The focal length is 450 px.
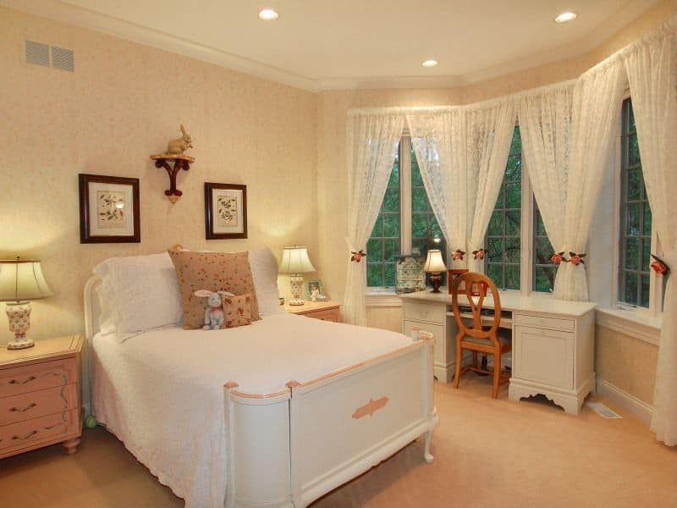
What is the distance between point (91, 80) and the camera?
3139mm

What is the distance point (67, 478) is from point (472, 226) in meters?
3.67

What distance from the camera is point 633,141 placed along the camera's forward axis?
340cm

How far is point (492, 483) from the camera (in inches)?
93.3

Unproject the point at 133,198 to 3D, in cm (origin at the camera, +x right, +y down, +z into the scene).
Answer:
(-150, -40, 331)

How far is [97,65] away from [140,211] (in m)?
1.04

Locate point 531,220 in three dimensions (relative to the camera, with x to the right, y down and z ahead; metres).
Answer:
(1.78, -0.31, 4.18)

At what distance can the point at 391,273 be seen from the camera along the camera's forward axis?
475 centimetres

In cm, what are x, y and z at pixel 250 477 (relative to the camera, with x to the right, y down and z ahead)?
(-34, 87, 177)

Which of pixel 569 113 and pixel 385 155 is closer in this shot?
pixel 569 113

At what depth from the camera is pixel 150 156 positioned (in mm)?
3395

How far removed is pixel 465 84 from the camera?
444 cm

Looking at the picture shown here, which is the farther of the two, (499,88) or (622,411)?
(499,88)

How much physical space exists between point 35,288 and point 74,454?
1016mm

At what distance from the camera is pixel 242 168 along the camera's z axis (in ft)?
13.2

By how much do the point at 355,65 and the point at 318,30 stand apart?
31.9 inches

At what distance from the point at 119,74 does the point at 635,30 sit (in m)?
3.62

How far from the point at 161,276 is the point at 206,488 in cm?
149

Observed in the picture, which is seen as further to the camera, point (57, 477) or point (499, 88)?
point (499, 88)

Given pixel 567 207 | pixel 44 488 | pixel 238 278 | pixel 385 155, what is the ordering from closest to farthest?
pixel 44 488, pixel 238 278, pixel 567 207, pixel 385 155

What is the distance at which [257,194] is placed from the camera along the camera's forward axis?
413 centimetres

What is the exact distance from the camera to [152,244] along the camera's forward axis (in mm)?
3432

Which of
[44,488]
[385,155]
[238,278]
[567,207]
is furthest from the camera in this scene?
[385,155]
